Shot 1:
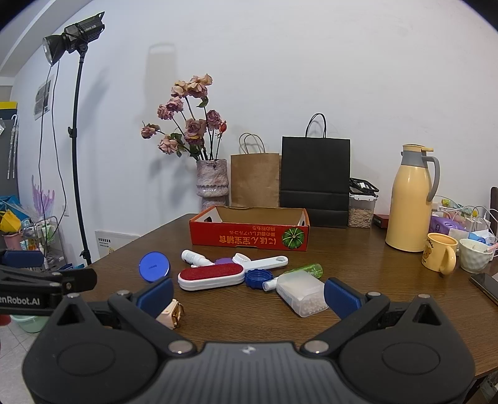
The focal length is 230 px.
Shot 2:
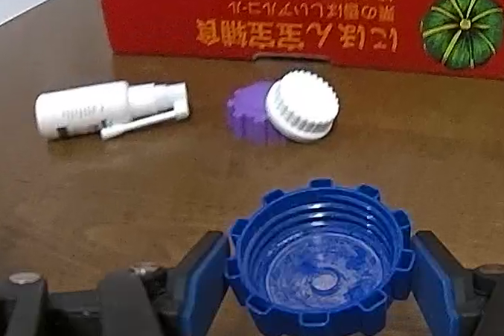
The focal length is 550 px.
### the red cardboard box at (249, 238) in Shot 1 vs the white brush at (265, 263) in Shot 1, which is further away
the red cardboard box

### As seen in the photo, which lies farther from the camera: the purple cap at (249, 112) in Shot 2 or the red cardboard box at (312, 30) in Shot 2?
the red cardboard box

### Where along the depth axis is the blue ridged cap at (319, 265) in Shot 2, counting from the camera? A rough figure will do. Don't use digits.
fourteen centimetres

